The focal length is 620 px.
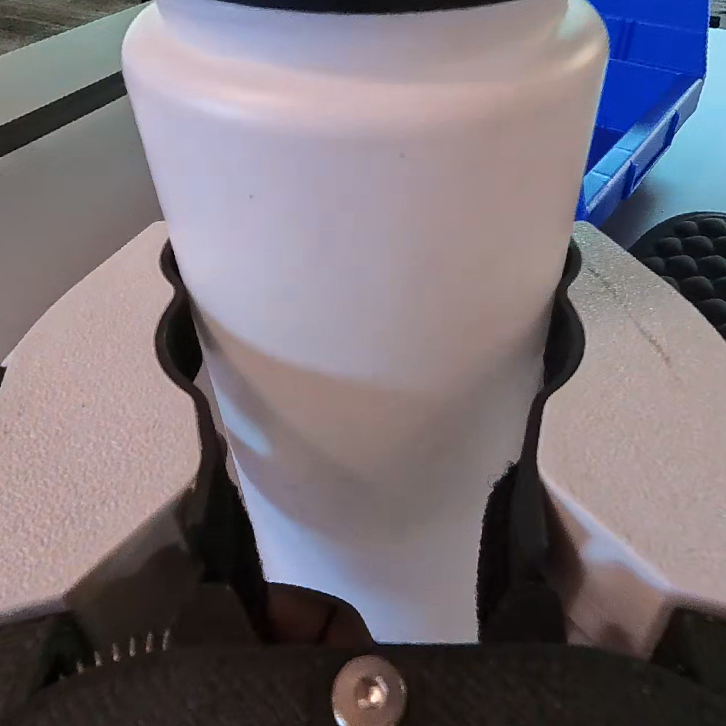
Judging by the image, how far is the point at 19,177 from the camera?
420 mm

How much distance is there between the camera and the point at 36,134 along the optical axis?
465 millimetres

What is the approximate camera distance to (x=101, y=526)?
7.1 centimetres

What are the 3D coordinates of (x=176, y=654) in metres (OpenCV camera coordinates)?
(-0.016, 0.024, 0.057)

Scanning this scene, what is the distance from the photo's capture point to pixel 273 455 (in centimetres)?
11.3

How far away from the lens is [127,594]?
69 mm

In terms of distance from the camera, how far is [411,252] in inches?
3.03

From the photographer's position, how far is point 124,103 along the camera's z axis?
19.75 inches

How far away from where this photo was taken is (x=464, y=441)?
107 millimetres

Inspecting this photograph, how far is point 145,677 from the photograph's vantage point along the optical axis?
56mm
